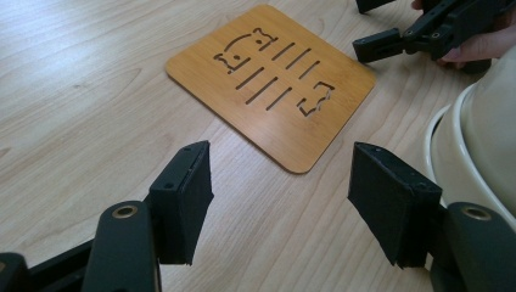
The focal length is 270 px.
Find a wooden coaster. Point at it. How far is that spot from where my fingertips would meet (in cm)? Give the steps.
Where the fingertips would meet: pixel (280, 163), depth ≈ 11.4 cm
Wooden coaster: pixel (278, 82), depth ≈ 22.2 cm
Forward = object depth - fingertip depth = 22.2 - 11.4 = 10.8 cm
Right of the fingertips ≈ 0.7 cm
Down from the fingertips ≈ -6.1 cm
Total distance = √(forward² + right² + down²) = √(10.8² + 0.7² + (-6.1)²) = 12.4 cm
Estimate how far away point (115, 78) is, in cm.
19.7
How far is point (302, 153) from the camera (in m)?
0.19
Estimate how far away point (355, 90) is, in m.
0.23
